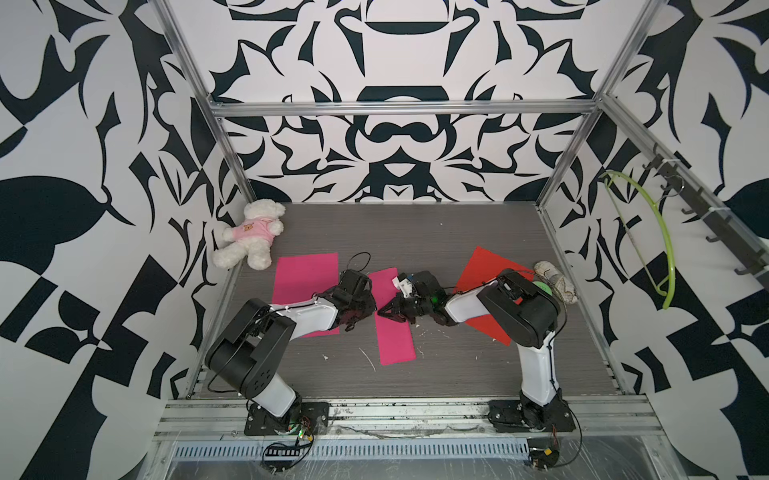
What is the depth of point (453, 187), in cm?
122.5
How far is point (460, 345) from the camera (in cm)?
87.7
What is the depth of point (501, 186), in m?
1.223
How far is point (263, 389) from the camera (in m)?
0.477
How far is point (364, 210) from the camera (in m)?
1.257
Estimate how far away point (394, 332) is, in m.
0.891
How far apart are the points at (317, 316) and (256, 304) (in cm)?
13.4
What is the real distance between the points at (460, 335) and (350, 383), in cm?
34.1
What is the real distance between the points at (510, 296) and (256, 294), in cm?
76.6
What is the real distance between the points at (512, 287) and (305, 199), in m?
0.915
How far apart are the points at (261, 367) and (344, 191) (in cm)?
86.9
